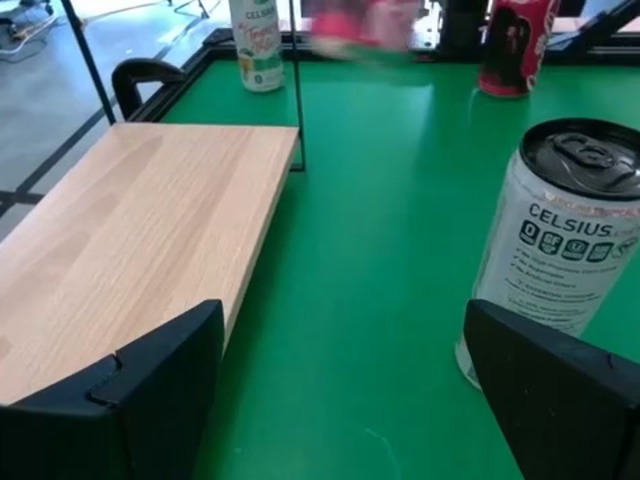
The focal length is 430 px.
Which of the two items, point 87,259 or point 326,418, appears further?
point 87,259

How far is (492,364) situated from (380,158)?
39.4 cm

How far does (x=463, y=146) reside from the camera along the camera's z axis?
1.560 feet

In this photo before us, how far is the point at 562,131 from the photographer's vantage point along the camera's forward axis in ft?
0.622

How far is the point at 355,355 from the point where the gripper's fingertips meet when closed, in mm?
206

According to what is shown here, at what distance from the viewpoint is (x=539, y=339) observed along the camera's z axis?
0.082 m

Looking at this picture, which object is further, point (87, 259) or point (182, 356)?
point (87, 259)

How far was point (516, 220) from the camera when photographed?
185 millimetres

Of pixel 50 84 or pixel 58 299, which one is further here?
pixel 50 84

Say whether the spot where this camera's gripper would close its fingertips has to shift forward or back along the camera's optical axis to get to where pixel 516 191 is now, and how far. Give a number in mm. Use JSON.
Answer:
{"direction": "forward", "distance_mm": 72}

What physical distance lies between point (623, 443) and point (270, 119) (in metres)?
0.517

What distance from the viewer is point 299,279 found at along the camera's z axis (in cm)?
36.0

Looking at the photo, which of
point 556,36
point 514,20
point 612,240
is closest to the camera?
point 612,240

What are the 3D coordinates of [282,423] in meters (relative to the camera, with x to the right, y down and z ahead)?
(-0.024, 0.117, 0.272)

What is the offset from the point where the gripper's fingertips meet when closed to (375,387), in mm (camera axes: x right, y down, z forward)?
(30, 78, 177)

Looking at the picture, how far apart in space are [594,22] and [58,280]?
0.678 metres

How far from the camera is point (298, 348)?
1.023 feet

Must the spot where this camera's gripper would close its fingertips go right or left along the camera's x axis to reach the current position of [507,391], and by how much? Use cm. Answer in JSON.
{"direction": "right", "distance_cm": 3.2}

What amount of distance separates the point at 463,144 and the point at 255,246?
0.280 meters

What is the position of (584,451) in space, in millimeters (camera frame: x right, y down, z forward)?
(42, 34, 69)

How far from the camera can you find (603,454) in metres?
0.065

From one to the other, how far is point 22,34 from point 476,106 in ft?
13.975

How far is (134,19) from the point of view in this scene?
3544 mm

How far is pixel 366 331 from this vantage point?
0.319 metres

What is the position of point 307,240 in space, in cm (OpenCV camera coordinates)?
(-1.2, 0.1, 39.1)

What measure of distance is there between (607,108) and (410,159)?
25.1 centimetres

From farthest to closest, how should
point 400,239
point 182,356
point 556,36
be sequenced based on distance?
point 556,36 → point 400,239 → point 182,356
